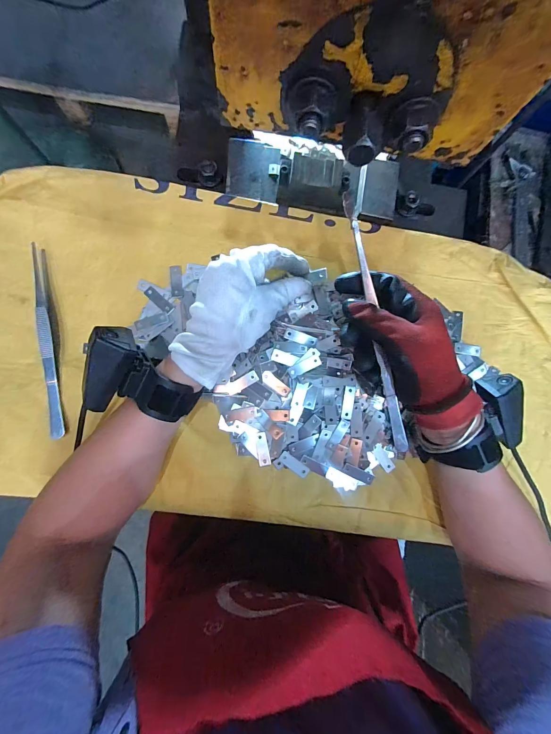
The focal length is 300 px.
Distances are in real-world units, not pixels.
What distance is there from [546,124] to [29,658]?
55.80 inches

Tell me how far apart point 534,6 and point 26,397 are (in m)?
0.43

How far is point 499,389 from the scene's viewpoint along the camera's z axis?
0.882 feet

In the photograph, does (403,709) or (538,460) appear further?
(538,460)

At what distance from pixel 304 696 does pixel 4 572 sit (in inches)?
8.73

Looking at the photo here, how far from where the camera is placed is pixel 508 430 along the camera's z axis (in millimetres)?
282

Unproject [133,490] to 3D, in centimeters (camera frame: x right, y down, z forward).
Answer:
(-12.7, 11.0, 26.7)

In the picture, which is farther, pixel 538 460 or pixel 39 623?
pixel 538 460

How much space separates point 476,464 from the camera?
0.26 m

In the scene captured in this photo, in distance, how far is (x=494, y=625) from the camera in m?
0.26

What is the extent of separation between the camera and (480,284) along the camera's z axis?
354 mm

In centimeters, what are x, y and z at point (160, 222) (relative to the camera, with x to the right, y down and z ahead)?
(-12.5, -15.8, 32.6)

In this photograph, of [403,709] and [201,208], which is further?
[201,208]

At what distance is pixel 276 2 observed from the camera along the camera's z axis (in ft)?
0.43

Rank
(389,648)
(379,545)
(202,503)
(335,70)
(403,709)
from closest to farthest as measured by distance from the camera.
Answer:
(335,70) → (403,709) → (389,648) → (202,503) → (379,545)

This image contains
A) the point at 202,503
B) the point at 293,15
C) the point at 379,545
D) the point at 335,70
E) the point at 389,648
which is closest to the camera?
the point at 293,15

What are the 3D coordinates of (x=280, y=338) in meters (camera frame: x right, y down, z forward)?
(0.006, -0.030, 0.317)

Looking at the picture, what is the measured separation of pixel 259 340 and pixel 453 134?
8.51 inches

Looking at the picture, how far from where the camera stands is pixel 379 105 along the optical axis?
170 millimetres

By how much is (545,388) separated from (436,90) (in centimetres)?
33.3

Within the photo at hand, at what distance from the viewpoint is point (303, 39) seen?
0.14m

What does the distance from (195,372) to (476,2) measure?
24.6 centimetres

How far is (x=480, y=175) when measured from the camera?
2.092ft
